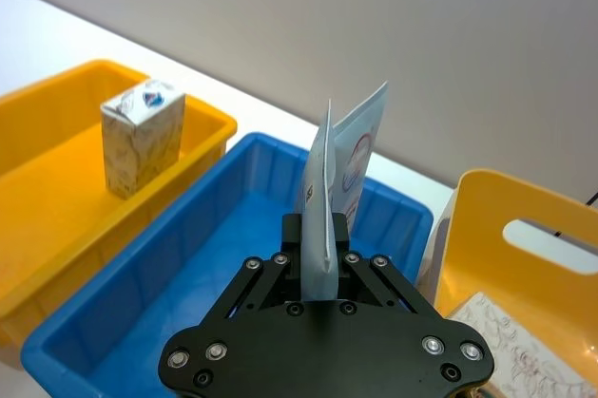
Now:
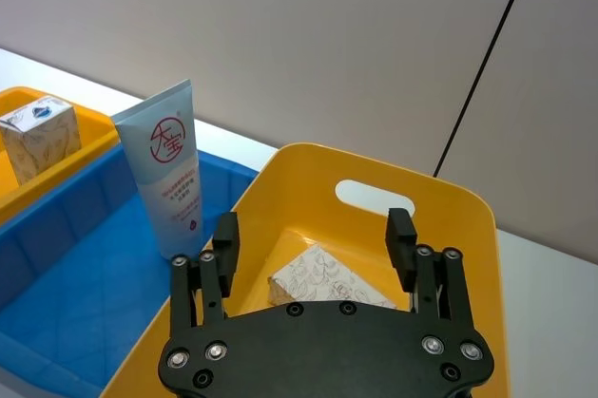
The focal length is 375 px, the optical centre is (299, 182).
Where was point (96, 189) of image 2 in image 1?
[211, 201]
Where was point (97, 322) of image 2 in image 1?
hidden
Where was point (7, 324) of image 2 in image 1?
[115, 374]
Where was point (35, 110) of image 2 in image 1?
[146, 96]
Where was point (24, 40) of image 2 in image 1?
[91, 4]
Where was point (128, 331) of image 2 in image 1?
hidden
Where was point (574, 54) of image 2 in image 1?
out of view
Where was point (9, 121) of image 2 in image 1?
[118, 109]
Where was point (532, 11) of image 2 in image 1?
out of view
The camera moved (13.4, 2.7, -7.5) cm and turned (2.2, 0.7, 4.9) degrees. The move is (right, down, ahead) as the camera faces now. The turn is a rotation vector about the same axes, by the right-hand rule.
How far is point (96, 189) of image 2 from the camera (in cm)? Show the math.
Same point in image 1: (211, 201)
Lens distortion: small
With the camera's turn undone = (211, 201) rotated by (-2.2, -0.7, -4.9) degrees = (208, 223)
Shift in x = 208 − 96 = 112 px
Pixels from centre = 208 − 299 = -91 px
Depth = (focal length × move right − pixels from centre × move ahead) ÷ shift = (375 × 13.4 − (-91) × (-7.5)) ÷ 112 = (5025 − 682.5) ÷ 112 = 4342.5 ÷ 112 = 38.8 cm
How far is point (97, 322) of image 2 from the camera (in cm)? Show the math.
Same point in image 1: hidden, so can't triangulate
Depth ≈ 32.4 cm
